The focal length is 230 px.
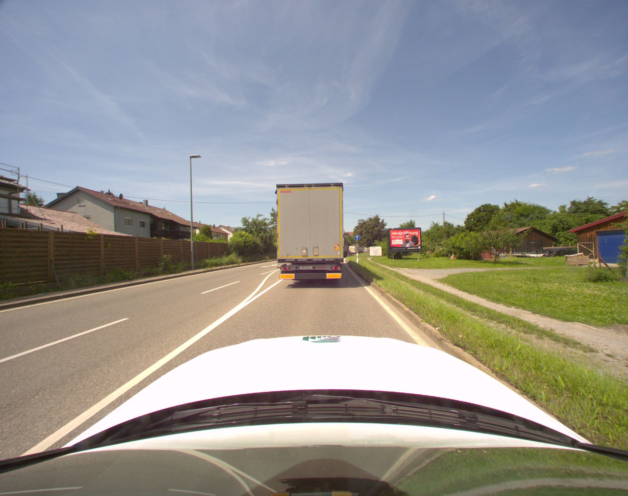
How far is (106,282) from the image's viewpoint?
1014 cm

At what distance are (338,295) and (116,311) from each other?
6.23m

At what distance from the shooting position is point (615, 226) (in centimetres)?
2267

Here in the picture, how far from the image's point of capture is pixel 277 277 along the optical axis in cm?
1268

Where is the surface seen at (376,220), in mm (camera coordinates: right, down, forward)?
(12406, -5623, 50576)

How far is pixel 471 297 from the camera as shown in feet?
29.1

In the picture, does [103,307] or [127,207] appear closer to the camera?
[103,307]

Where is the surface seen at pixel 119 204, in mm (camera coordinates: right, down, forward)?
(-28183, -5898, 33340)

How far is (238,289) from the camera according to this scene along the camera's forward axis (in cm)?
906

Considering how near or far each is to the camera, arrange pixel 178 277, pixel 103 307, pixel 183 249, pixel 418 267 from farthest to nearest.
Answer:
pixel 418 267
pixel 183 249
pixel 178 277
pixel 103 307

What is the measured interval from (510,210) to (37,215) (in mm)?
75794

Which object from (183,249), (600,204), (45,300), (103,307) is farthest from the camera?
(600,204)

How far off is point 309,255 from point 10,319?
7680 millimetres

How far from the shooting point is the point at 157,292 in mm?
8442

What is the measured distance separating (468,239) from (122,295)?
1087 inches

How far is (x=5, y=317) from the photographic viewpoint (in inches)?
216

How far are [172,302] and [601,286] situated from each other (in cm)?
1543

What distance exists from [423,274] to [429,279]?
322 cm

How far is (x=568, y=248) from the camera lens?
34.6m

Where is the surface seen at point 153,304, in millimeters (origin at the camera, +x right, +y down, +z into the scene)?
(-4699, 1624, 6671)

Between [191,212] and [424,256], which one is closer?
[191,212]

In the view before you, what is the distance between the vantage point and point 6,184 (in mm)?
19163

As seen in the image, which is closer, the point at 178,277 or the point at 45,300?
the point at 45,300
